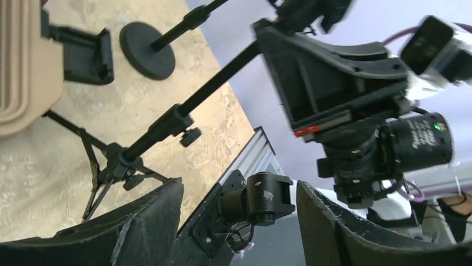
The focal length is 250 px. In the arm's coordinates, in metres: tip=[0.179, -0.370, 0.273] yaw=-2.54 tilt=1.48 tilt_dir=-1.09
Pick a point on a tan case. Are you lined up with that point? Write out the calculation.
Tan case: at (32, 63)
Spot straight below the gripper: (56, 242)
Offset right in the picture ≈ -0.104 m
Offset up in the picture ≈ 0.065 m
Picture right, in the arm's axes = (cos(yaw), sin(yaw)) = (cos(-2.54), sin(-2.54)) = (-0.824, -0.566)
Picture up, in the arm's axes = (-sin(yaw), cos(yaw)) = (0.566, -0.824)
Move = offset right × picture right + offset up × picture up = -0.104 × (-0.824, -0.566) + 0.065 × (0.566, -0.824) = (0.122, 0.005) m
Goal = tip + move = (0.179, -0.370) + (0.122, 0.005) = (0.301, -0.365) m
Distance to move = √(0.122² + 0.005²) = 0.122 m
Lined up (within 0.02 m)? 0.122 ≥ 0.02, so no
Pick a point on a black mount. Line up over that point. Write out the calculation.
Black mount: at (148, 51)
Spot straight below the gripper: (56, 242)
Offset right in the picture ≈ 0.013 m
Offset up in the picture ≈ 0.322 m
Picture right, in the arm's axes = (cos(yaw), sin(yaw)) = (cos(-2.54), sin(-2.54)) = (-0.824, -0.566)
Picture up, in the arm's axes = (-sin(yaw), cos(yaw)) = (0.566, -0.824)
Move = offset right × picture right + offset up × picture up = 0.013 × (-0.824, -0.566) + 0.322 × (0.566, -0.824) = (0.172, -0.273) m
Goal = tip + move = (0.179, -0.370) + (0.172, -0.273) = (0.351, -0.643) m
Distance to move = √(0.172² + (-0.273)²) = 0.323 m
Lined up already (within 0.02 m)? 0.323 ≥ 0.02, so no
